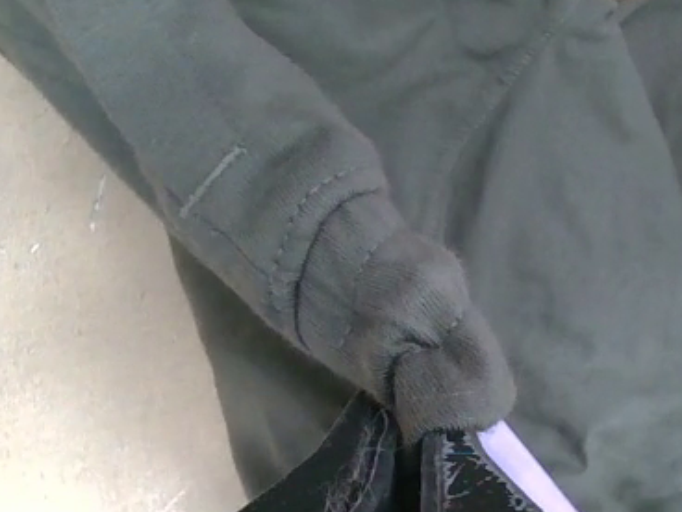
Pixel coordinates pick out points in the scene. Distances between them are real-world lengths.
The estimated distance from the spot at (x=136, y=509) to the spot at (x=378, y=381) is 19.4 centimetres.
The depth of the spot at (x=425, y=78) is 31.5 centimetres.
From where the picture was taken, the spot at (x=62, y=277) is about 29.1 centimetres away.
